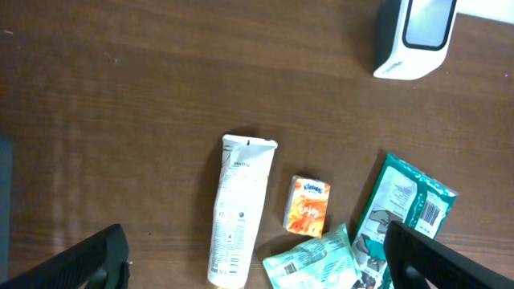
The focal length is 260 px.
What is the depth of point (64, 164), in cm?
32.6
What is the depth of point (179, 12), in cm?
36.9
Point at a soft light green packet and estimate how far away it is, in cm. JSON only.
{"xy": [316, 265], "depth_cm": 34.5}
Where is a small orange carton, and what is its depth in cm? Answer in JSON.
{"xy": [309, 191], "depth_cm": 35.8}
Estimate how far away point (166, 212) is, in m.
0.346
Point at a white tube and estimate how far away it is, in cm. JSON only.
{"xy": [249, 152], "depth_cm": 34.5}
